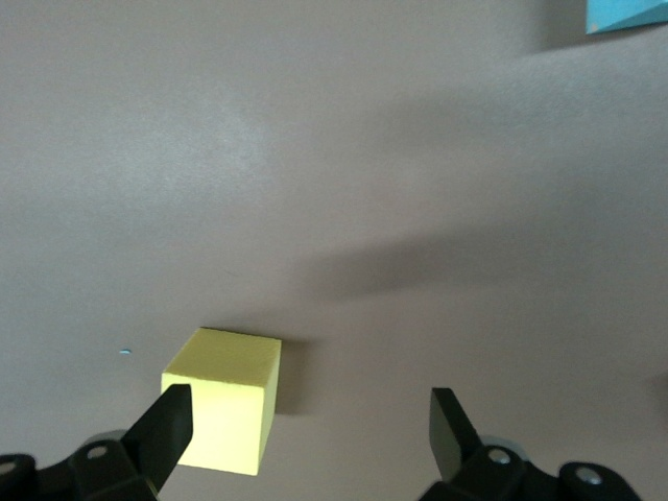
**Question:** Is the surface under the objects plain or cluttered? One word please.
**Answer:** Plain

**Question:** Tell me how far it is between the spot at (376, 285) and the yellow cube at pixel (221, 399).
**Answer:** 119 millimeters

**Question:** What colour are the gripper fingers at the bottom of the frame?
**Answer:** The gripper fingers are black.

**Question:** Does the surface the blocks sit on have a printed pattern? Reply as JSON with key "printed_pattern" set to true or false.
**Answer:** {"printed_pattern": false}

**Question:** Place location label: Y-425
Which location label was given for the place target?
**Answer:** Label Y-425

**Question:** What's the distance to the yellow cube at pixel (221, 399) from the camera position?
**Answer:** 231 millimeters

